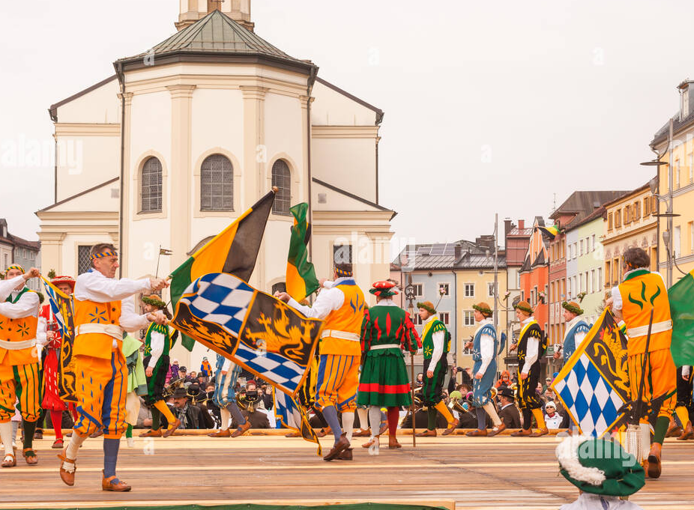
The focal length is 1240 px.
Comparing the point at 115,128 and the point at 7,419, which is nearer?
the point at 7,419

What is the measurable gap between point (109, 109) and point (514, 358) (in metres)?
46.1

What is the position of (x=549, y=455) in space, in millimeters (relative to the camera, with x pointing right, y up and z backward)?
(2173, -2153, -13169)

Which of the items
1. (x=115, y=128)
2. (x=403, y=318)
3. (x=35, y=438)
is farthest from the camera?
(x=115, y=128)

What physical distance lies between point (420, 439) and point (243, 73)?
125 ft

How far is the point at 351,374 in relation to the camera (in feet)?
41.1

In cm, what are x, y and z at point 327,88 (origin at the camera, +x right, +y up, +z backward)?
(-96, 842, -6293)

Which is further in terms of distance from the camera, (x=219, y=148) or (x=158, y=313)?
(x=219, y=148)

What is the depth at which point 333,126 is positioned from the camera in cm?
6259

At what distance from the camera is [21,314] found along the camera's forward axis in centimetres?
1126

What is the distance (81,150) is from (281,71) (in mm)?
13087

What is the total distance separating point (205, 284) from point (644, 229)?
6244cm

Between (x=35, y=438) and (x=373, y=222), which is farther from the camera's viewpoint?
(x=373, y=222)

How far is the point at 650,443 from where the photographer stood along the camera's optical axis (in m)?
10.8

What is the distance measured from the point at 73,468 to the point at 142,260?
42.5 m

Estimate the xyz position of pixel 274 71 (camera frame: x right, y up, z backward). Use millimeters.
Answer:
(-3128, 7946, -53869)

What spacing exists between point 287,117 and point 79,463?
42.4 m

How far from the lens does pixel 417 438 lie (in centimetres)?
1686

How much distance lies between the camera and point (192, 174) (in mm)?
51729

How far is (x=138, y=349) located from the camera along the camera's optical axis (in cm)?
1555

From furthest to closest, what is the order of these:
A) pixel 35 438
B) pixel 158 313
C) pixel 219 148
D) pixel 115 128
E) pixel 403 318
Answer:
pixel 115 128, pixel 219 148, pixel 35 438, pixel 403 318, pixel 158 313

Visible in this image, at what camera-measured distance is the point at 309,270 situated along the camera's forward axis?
14.5 m

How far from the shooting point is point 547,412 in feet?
74.1
